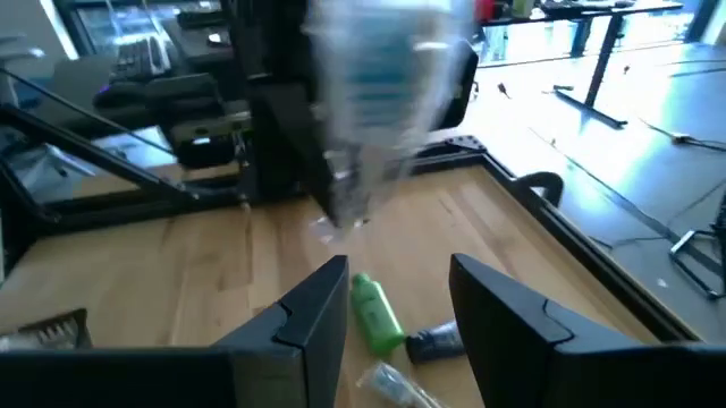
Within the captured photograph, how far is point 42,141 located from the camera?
46.5 centimetres

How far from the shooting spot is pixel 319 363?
68 mm

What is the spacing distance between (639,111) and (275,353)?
351.2 centimetres

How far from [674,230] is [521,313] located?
7.153 feet

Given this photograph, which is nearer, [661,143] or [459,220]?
[459,220]

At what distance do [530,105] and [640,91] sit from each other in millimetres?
1018

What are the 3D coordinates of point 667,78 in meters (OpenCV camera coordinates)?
(2.746, -1.152, 3.352)

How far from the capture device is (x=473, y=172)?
2.119 ft

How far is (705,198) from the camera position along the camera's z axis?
1.914 metres

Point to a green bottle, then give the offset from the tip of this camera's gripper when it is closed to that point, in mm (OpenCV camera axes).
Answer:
[374, 314], offset (-6, 97, 271)

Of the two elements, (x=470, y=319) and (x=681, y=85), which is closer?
(x=470, y=319)

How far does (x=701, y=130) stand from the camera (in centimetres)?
250.6

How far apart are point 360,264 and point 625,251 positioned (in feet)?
5.388

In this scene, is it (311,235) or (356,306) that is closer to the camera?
(356,306)

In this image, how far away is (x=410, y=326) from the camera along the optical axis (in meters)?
0.393

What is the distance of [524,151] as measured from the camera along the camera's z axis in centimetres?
241.3

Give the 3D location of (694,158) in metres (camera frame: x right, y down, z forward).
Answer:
(2.011, -0.279, 2.249)

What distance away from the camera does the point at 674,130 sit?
8.281 feet
